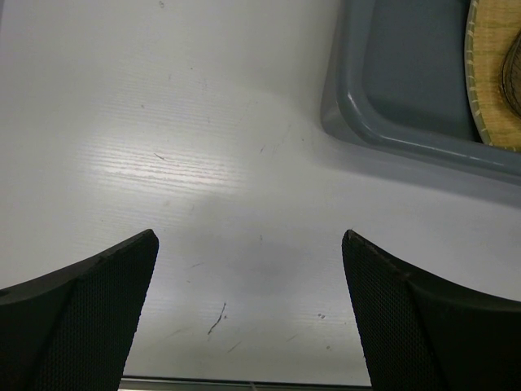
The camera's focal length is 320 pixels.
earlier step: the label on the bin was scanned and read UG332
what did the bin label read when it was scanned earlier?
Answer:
it read UG332.
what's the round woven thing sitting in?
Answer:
it's in the grey plastic tray.
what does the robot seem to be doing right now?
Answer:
the gripper is open and empty above the table near a tray, but the exact task isn't clear.
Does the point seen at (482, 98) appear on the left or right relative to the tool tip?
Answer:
Right.
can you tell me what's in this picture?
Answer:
a gripper's two dark fingers are over a scuffed white surface, with part of a grey tray holding a tan woven item in the top right corner.
